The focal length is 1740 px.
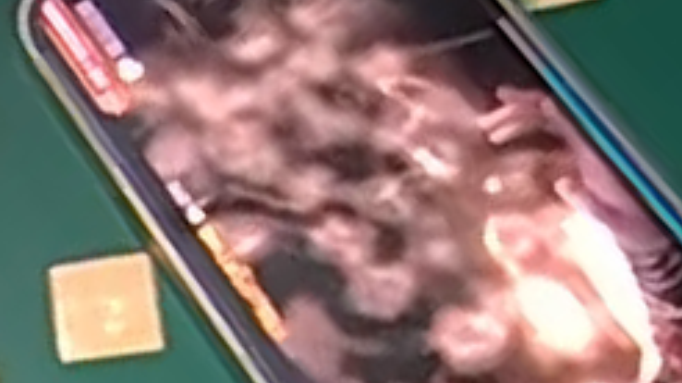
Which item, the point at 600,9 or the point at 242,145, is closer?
the point at 242,145

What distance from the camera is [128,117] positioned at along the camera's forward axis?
0.863 feet

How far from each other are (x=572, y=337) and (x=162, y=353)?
0.059 meters

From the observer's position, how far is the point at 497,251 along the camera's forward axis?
26.1cm

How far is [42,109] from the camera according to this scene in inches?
10.63

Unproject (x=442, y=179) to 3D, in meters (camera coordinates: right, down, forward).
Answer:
(0.015, -0.002, 0.266)

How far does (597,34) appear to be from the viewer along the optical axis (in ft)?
0.970

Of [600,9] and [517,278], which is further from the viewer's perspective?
[600,9]

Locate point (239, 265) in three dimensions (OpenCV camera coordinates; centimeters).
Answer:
(-1.5, 1.1, 25.4)

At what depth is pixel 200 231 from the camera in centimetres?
25.6

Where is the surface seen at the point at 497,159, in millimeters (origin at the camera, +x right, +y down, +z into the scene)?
(24, -5, 269)

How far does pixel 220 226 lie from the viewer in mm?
256

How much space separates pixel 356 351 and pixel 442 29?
58mm

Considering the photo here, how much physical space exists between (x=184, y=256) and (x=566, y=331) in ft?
0.185

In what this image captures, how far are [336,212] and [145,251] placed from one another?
0.029m

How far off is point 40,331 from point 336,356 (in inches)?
1.72

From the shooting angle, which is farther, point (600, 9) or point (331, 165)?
point (600, 9)

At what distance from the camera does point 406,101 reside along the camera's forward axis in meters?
0.271

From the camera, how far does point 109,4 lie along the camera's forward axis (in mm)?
272

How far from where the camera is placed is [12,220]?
0.261m

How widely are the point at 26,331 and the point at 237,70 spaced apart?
5.2 centimetres
